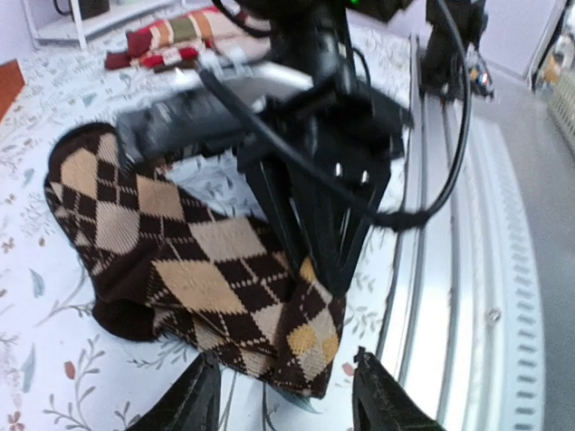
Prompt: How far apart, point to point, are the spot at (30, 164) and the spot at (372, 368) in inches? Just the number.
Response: 12.7

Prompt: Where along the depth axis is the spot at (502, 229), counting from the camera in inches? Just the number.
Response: 8.6

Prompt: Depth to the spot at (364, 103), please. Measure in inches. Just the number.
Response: 5.2

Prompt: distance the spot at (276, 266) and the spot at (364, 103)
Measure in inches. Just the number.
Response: 4.0

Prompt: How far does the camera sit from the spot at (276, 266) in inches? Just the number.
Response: 7.0

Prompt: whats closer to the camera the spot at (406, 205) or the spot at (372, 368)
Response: spot at (372, 368)

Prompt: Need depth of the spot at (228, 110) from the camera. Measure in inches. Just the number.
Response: 4.4

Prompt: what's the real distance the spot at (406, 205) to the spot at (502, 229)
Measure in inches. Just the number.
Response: 3.6

